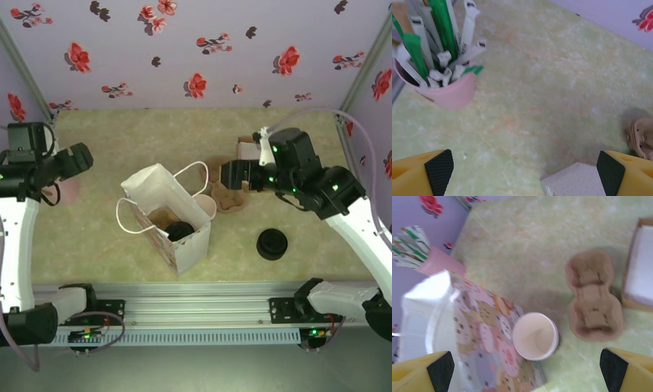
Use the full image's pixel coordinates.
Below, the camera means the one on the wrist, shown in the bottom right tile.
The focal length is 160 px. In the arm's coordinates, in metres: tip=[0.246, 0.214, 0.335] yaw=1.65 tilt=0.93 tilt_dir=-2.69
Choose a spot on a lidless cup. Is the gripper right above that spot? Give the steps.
Lidless cup: pixel (535, 335)
Spot straight below the gripper: (589, 360)
Offset right in the image ≈ -0.116 m
Offset up in the image ≈ 0.059 m
Image right, in the arm's axes = (cos(yaw), sin(yaw)) = (cos(1.65), sin(1.65)) = (-0.079, 0.997)
Image up, in the arm's axes = (-sin(yaw), cos(yaw)) = (-0.997, -0.079)
Move = offset right × image right + offset up × image up = -0.116 × (-0.079, 0.997) + 0.059 × (-0.997, -0.079) = (-0.050, -0.120) m
New position = tip + move = (0.246, 0.214) + (-0.050, -0.120) = (0.196, 0.094) m
Length of the move = √((-0.050)² + (-0.120)²) = 0.130 m
Lined up (within 0.02 m)? 0.130 ≥ 0.02, so no
